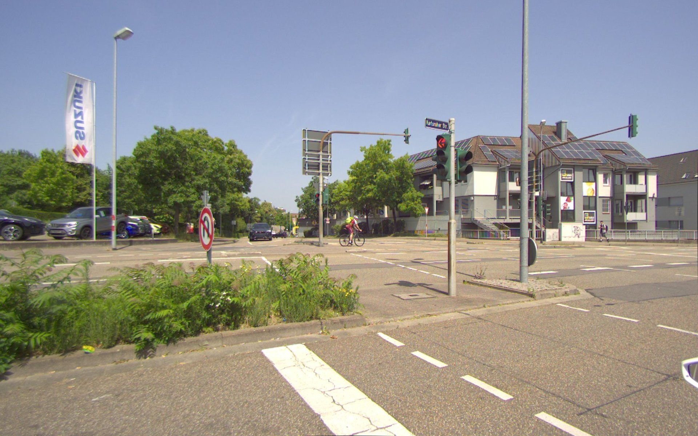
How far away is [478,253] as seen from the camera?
16.5 meters

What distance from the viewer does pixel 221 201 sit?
3430 centimetres

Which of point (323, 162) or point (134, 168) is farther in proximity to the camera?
point (134, 168)

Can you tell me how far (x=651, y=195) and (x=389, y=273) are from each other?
204 feet

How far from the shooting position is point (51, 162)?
3418 cm

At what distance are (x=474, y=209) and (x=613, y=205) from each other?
22860mm

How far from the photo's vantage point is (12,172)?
54506 mm

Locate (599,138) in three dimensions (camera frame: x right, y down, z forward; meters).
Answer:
(32.31, -10.32, 46.66)

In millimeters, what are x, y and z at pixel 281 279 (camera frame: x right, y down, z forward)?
(-1232, 1001, 6301)

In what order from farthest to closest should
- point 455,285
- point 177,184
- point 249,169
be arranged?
point 249,169 → point 177,184 → point 455,285

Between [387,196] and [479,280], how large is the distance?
33993 mm

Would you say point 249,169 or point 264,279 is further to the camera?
point 249,169

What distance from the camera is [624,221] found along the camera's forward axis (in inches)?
1696

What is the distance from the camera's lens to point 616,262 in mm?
13705

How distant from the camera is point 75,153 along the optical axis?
17688 mm

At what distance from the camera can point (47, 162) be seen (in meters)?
33.9

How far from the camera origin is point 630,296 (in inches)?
296

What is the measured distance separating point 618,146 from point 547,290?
49.4m

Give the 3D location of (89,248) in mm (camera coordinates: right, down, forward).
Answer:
(-12016, 1241, 16408)

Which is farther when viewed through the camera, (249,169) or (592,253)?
(249,169)

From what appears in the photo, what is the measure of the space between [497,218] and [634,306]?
33.2 metres

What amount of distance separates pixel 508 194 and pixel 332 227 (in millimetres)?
36912

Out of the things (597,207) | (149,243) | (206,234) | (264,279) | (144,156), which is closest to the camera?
(206,234)
